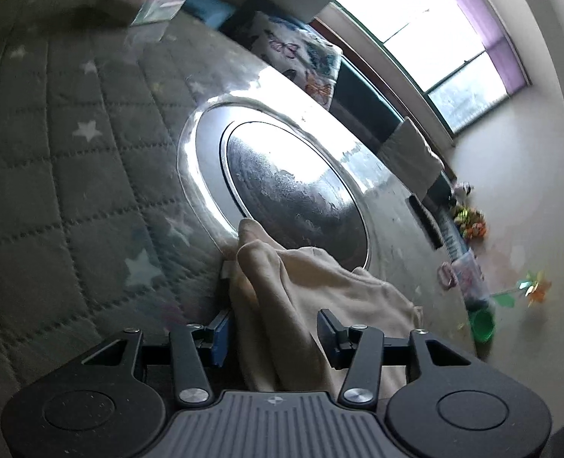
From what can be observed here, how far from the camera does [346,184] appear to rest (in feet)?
1.430

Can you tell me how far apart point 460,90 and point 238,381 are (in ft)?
10.838

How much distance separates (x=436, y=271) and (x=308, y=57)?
135.1 centimetres

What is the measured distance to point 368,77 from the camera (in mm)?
1921

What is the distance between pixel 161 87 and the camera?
0.826 feet

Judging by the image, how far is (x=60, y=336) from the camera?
3.87 inches

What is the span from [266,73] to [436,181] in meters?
2.148

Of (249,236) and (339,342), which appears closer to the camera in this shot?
(339,342)

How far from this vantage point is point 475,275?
167.1 cm

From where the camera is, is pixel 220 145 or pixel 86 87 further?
pixel 220 145

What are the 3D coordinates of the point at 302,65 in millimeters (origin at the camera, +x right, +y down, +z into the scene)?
(115, -903, 1361)

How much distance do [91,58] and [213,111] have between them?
0.513 feet

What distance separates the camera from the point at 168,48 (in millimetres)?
302

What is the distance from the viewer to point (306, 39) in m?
1.359

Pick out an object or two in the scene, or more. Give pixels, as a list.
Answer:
- glass disc (275, 173)
- window (438, 52)

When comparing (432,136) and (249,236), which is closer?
(249,236)

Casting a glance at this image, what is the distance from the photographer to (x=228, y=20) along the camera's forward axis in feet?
4.191

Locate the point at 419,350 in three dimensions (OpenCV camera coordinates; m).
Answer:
(0.044, 0.038, 0.076)
